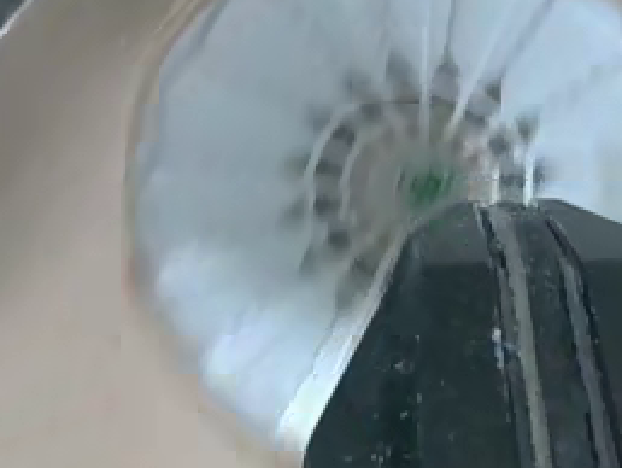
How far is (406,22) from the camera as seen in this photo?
11.2cm

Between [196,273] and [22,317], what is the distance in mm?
122

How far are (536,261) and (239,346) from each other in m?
0.055

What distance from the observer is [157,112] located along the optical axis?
0.367 feet

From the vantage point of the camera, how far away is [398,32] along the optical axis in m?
0.112

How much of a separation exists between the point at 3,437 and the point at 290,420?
0.407 feet

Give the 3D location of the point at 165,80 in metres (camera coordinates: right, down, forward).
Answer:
(-0.017, -0.018, 0.110)

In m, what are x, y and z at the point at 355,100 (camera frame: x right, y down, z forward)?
(0.006, -0.017, 0.118)

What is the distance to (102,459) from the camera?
221 mm

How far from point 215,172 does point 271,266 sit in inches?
0.56

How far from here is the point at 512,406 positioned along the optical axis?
6.2 centimetres

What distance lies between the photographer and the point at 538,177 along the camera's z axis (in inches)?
4.70

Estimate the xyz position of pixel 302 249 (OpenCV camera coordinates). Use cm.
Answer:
(-0.1, 0.2, 12.3)

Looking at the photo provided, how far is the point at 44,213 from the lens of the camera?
0.236 metres

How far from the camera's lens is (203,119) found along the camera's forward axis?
11.4 centimetres

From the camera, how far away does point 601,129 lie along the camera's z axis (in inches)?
4.40
